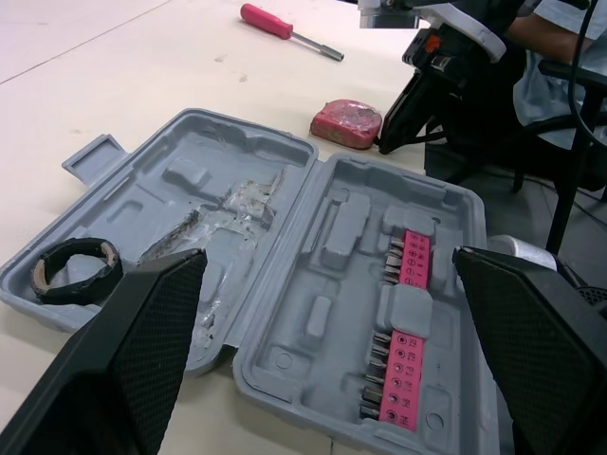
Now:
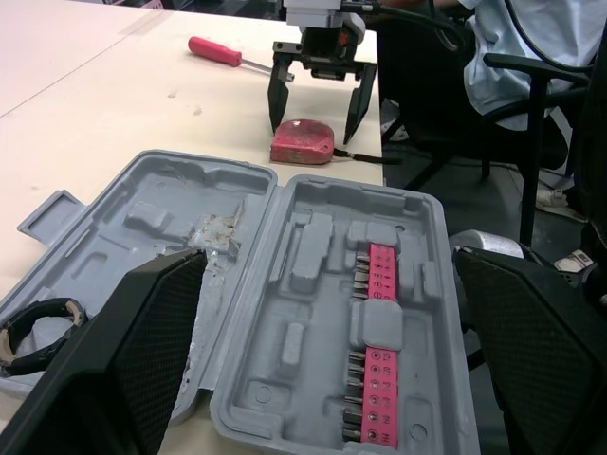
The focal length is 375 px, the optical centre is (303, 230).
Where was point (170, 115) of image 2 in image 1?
[215, 78]
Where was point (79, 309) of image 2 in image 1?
[113, 251]
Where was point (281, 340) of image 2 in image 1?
[307, 311]
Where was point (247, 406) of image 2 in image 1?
[268, 369]
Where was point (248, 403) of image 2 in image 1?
[268, 366]
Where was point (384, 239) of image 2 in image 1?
[420, 228]
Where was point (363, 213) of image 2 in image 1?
[400, 200]
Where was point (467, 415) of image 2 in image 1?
[489, 412]
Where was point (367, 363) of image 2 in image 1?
[392, 346]
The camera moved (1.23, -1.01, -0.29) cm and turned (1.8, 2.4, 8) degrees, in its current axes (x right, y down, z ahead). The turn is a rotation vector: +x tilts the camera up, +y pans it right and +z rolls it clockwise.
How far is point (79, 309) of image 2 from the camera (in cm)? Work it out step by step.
Same point in image 1: (113, 251)
Lens distortion: small
Without the rotation = (113, 251) rotated by (-1.8, -2.4, -8) degrees = (98, 291)
Shift in x = 98 - 79 = 19 px
Pixels from centre = 98 - 303 = -205 px
Depth = (focal length · move right - pixels from centre · move ahead) / shift = (375 · 1.23 - (-205) · (-0.29)) / 19 = (461.25 - 59.45) / 19 = 401.8 / 19 = 21.1 cm
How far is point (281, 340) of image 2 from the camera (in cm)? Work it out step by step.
Same point in image 1: (307, 311)
Lens distortion: small
Without the rotation = (307, 311) rotated by (-1.8, -2.4, -8) degrees = (303, 323)
Shift in x = 303 - 281 = 22 px
Pixels from centre = 303 - 303 = 0 px
Depth = (focal length · move right - pixels from centre · move ahead) / shift = (375 · 1.23 - 0 · (-0.29)) / 22 = (461.25 - 0) / 22 = 461.25 / 22 = 21.0 cm
